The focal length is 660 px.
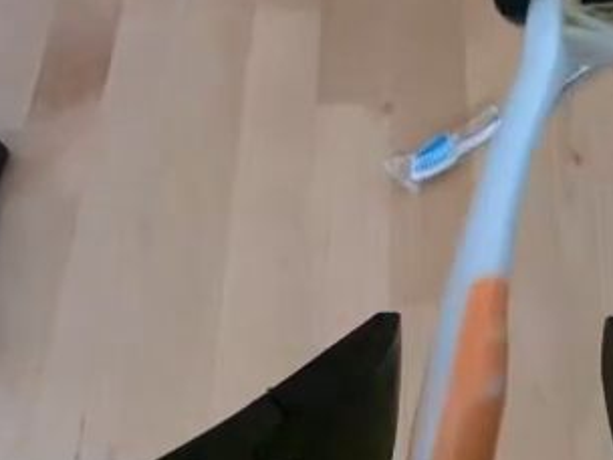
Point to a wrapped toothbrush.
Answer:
[482, 263]

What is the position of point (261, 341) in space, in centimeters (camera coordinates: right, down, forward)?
(-2.3, 6.0, 36.4)

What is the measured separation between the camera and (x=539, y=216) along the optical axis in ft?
1.164

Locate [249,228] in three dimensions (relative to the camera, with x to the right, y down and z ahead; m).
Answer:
(-0.031, -0.001, 0.393)

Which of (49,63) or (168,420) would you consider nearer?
(168,420)

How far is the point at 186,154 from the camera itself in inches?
16.66

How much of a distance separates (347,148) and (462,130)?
0.071 metres

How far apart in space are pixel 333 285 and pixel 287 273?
0.091 feet

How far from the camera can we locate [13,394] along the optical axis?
0.384 metres

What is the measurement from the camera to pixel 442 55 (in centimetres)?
41.2

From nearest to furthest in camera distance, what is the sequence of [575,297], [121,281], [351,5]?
[575,297]
[121,281]
[351,5]

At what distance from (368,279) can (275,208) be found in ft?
0.236

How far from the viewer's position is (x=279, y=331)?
0.364 m

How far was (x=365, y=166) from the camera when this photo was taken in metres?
0.392

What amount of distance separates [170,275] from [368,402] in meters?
0.324

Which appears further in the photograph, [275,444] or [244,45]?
[244,45]

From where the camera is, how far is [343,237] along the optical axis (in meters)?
0.377

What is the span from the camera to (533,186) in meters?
0.363
